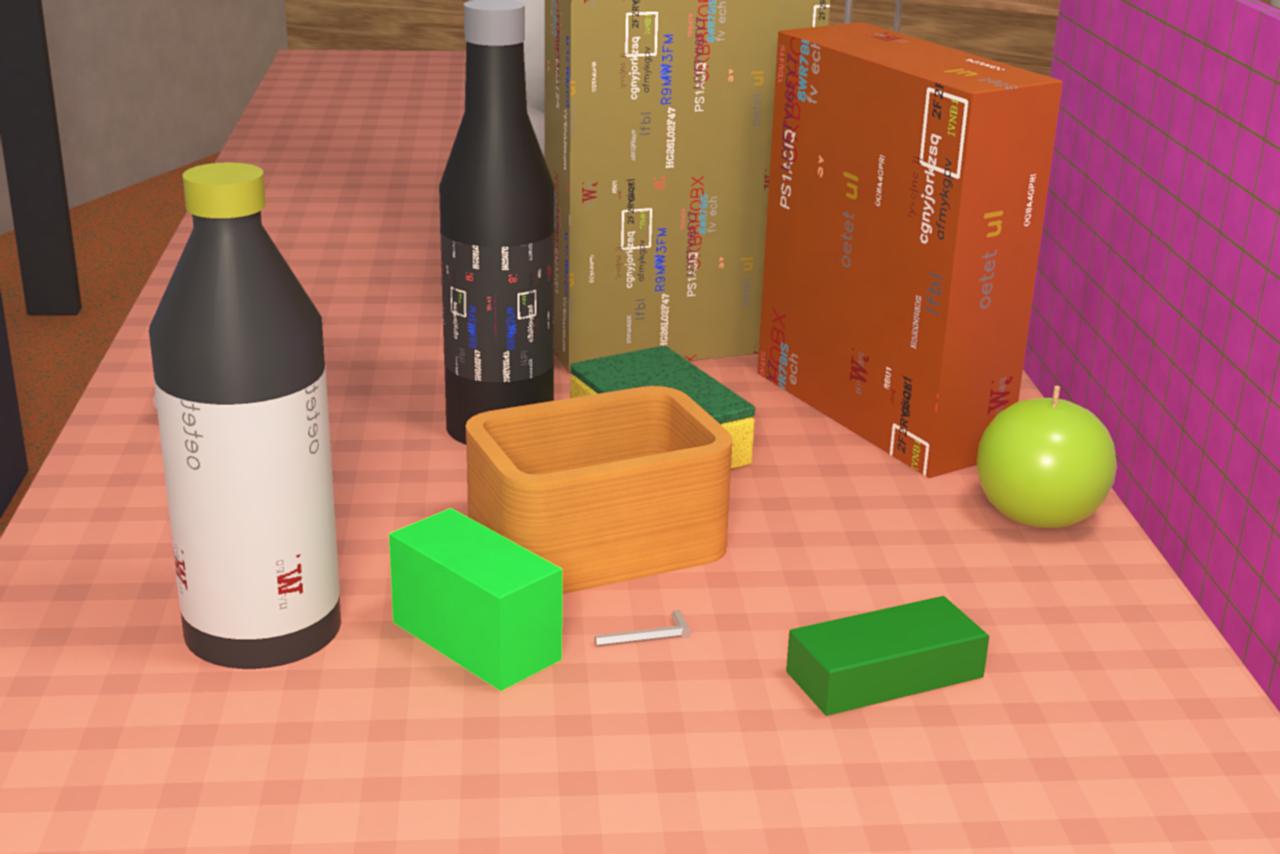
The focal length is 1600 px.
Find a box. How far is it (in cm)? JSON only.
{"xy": [903, 235], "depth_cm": 82.3}
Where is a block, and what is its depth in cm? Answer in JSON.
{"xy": [886, 654], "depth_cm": 65.2}
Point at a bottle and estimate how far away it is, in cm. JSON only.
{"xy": [245, 435], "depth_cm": 62.6}
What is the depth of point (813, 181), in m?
0.880
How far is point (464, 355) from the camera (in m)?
0.847
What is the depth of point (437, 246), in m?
1.166
